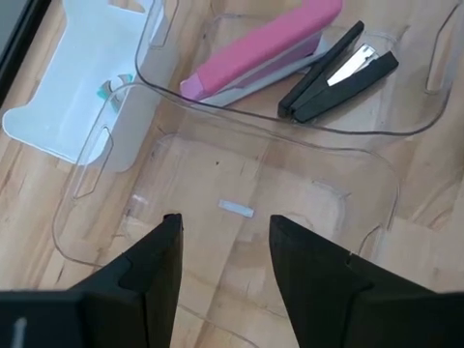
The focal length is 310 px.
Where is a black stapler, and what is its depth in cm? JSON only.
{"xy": [320, 92], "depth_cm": 33.2}
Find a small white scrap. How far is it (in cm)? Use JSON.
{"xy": [232, 207], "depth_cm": 35.3}
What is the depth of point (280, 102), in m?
0.340
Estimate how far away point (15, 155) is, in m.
0.436
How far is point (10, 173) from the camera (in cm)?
43.3
